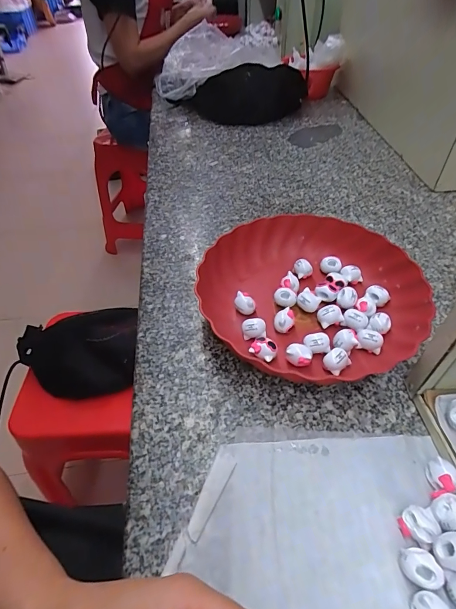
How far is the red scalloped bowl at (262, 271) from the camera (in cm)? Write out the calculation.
Edges: (197, 299), (433, 300)
Actual size: about 26.8 cm
Apparent size = sqrt((433 - 197)^2 + (300 - 299)^2) = 236 px
Focal length: about 350 px
Distance = focal length * actual size / apparent size = 350 * 26.8 / 236 = 39.7 cm
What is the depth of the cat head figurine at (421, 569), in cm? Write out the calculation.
Edges: (406, 548), (436, 590)
Actual size: about 3.5 cm
Apparent size = sqrt((436 - 406)^2 + (590 - 548)^2) = 52 px
Distance = focal length * actual size / apparent size = 350 * 3.5 / 52 = 23.6 cm
